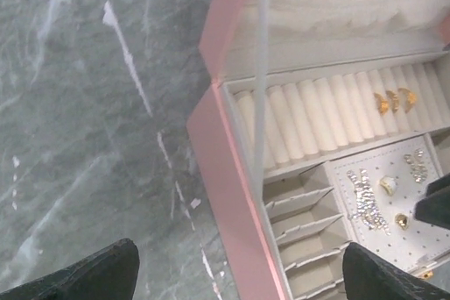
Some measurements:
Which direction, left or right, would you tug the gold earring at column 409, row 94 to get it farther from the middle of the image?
right
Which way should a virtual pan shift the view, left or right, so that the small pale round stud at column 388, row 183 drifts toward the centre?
right
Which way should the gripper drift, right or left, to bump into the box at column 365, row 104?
right
